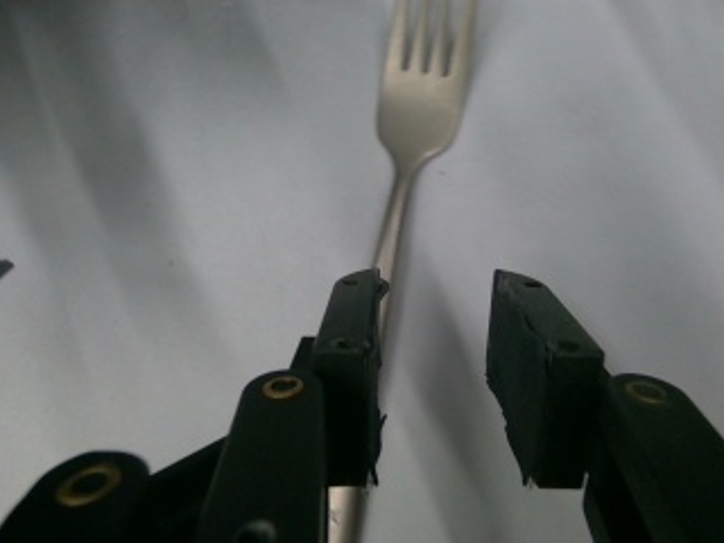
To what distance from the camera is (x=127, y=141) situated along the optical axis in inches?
5.87

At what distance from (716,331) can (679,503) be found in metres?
0.100

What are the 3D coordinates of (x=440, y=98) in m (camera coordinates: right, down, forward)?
(0.023, -0.050, 0.141)

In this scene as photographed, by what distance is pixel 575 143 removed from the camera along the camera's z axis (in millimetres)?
136

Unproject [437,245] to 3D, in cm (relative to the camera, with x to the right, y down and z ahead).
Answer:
(2.1, -0.7, 13.6)

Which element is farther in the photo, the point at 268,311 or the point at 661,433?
the point at 268,311

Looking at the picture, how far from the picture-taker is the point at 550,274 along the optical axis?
0.431 feet

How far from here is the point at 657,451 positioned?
53 millimetres

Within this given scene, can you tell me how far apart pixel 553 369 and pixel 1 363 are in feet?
0.493

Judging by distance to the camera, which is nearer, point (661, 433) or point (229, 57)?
point (661, 433)

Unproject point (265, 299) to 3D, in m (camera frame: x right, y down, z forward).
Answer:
(-0.027, 0.008, 0.138)

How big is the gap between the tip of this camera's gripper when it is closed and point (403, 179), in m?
0.043

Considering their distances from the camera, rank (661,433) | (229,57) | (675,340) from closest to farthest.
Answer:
1. (661,433)
2. (675,340)
3. (229,57)

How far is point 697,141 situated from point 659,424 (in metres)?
0.110

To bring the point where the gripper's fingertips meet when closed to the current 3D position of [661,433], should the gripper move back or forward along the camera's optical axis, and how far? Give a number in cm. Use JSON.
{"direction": "back", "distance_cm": 5.6}

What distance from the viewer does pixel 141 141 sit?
0.488 feet

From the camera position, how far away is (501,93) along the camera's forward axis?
14.0 centimetres

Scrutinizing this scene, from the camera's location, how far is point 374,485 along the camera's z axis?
12.7 cm

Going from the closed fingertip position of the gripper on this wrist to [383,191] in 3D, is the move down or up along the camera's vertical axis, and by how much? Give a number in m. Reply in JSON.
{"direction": "up", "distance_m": 0.029}

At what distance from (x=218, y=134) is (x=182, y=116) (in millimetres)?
13

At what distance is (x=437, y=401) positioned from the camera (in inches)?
5.12

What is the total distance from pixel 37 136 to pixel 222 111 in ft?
0.186

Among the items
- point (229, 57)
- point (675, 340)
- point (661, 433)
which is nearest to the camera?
point (661, 433)

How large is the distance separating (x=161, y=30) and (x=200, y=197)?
0.183 feet

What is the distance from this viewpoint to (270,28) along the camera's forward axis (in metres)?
0.151

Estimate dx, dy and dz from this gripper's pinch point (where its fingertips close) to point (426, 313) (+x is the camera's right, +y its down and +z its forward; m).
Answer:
(0.003, 0.005, 0.022)

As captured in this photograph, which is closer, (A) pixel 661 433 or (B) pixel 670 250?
(A) pixel 661 433
